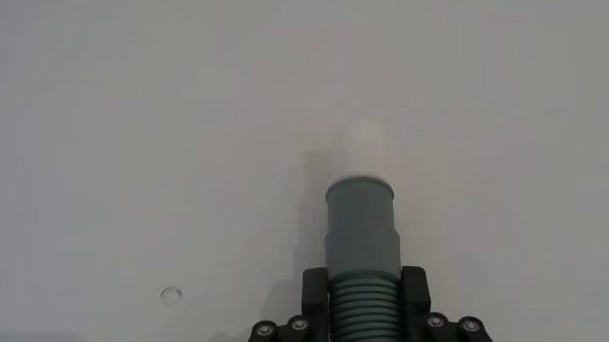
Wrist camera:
1. Does the cuff measure wider than 4 centimetres across? (Y/N)
N
